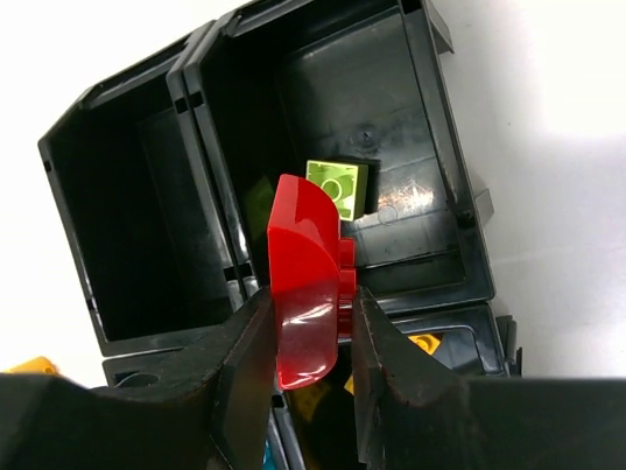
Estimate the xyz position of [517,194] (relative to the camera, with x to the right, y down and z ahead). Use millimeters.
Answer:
(111, -22, 245)

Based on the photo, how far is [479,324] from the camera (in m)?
0.189

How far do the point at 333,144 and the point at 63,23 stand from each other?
0.825 ft

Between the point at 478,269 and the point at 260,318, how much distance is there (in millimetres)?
108

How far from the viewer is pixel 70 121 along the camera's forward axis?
300 millimetres

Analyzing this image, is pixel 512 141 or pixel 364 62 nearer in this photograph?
pixel 512 141

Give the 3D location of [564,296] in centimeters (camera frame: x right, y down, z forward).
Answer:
(13.7, 3.4, 24.2)

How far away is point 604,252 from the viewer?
0.231 m

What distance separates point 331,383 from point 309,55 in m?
0.200

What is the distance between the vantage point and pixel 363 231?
0.283 meters

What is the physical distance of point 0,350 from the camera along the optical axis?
474 millimetres

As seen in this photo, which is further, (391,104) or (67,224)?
(67,224)

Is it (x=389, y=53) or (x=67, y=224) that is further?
(x=67, y=224)

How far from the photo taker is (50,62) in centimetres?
37.9

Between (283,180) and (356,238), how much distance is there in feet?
0.475

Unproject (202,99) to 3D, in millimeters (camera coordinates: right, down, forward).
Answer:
(-56, -68, 234)

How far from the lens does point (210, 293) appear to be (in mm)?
342

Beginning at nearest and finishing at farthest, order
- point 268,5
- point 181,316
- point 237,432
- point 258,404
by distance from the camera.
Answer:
point 237,432 → point 258,404 → point 268,5 → point 181,316

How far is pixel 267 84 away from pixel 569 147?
0.176m

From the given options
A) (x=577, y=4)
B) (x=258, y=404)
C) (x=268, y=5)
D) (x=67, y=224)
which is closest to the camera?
(x=258, y=404)

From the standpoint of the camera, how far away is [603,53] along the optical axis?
0.218 meters

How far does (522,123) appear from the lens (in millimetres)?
238

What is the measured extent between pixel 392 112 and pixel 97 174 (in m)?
0.197
